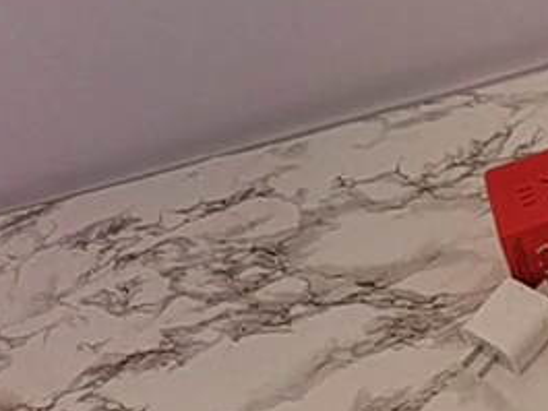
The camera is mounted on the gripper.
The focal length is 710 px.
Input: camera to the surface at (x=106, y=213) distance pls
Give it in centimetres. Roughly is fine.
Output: Roughly 72 cm
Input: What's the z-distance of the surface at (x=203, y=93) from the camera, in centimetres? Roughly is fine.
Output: Roughly 67 cm
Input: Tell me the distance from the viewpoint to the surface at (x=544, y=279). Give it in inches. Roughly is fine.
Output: Roughly 16 in
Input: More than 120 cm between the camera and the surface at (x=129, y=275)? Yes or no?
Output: No
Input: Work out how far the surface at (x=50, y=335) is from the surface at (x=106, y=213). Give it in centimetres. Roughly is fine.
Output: Roughly 15 cm
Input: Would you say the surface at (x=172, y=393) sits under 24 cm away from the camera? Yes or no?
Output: No
